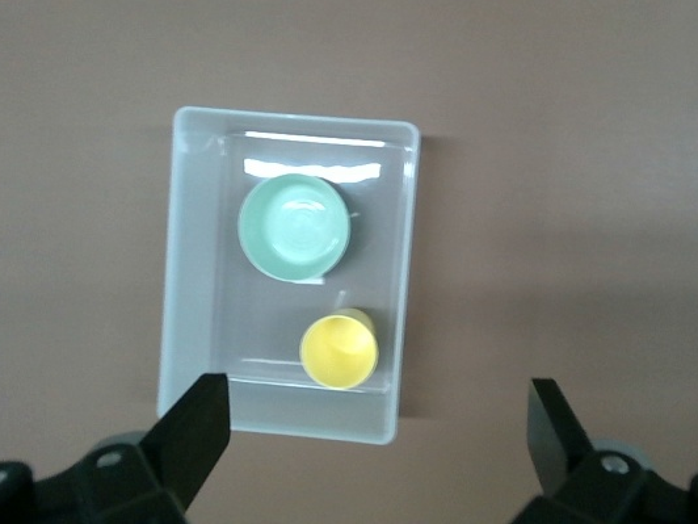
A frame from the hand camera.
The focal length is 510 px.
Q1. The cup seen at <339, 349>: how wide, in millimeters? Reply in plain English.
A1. 81mm or so.

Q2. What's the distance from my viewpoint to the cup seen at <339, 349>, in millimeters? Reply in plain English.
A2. About 557mm.

